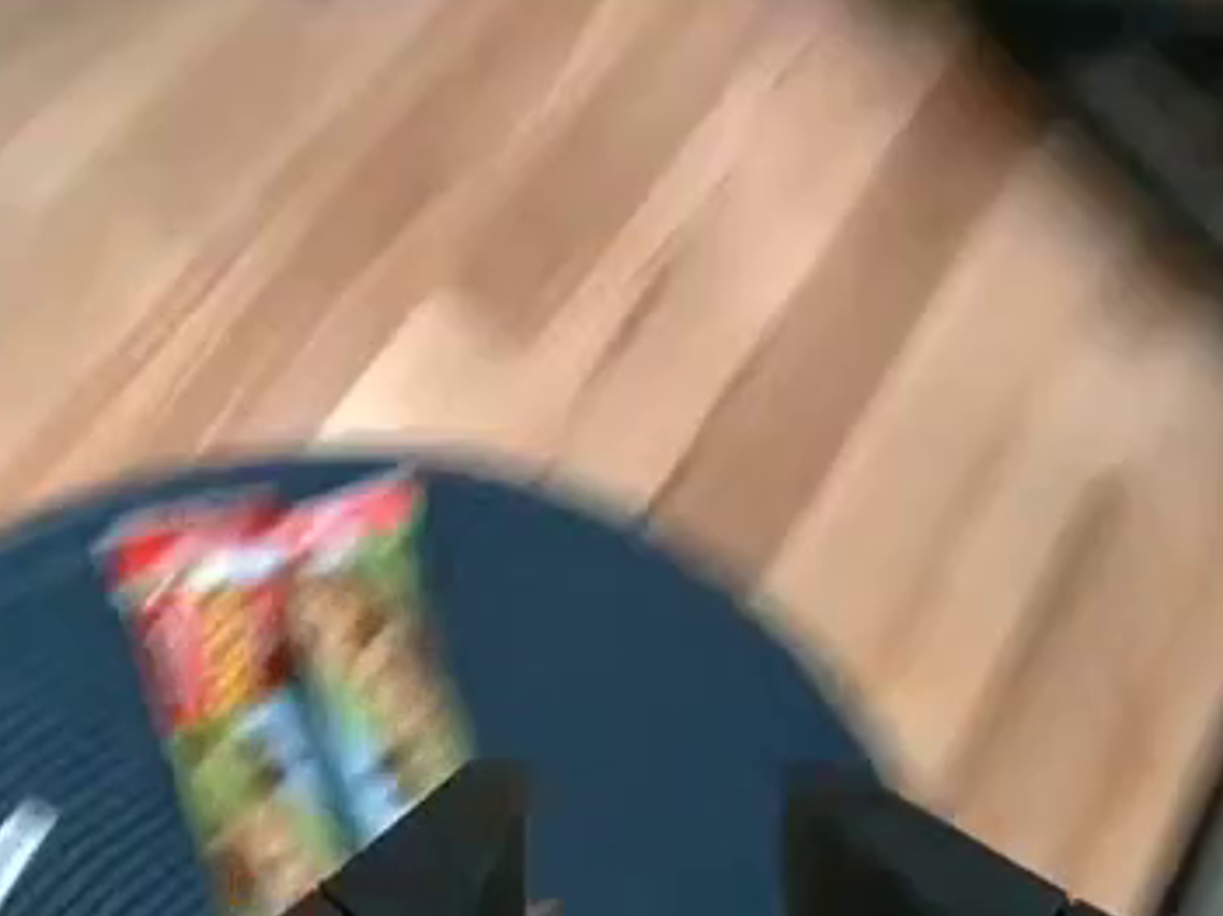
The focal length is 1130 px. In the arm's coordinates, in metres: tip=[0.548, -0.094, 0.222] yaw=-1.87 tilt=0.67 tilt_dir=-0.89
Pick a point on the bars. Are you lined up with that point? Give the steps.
Bars: at (224, 694)
Where the gripper would land if it went straight down: (309, 829)
Offset right in the image ≈ -0.023 m
Offset up in the image ≈ 0.033 m
Image right, in the arm's axes = (cos(yaw), sin(yaw)) = (cos(-1.87), sin(-1.87)) = (-0.295, -0.956)
Image up, in the arm's axes = (-sin(yaw), cos(yaw)) = (0.956, -0.295)
Move = offset right * image right + offset up * image up = -0.023 * (-0.295, -0.956) + 0.033 * (0.956, -0.295) = (0.038, 0.012) m
New position = tip + move = (0.548, -0.094) + (0.038, 0.012) = (0.586, -0.082) m
Length of the move = sqrt(0.038^2 + 0.012^2) = 0.040 m
Lined up (within 0.02 m)? 0.040 >= 0.02, so no
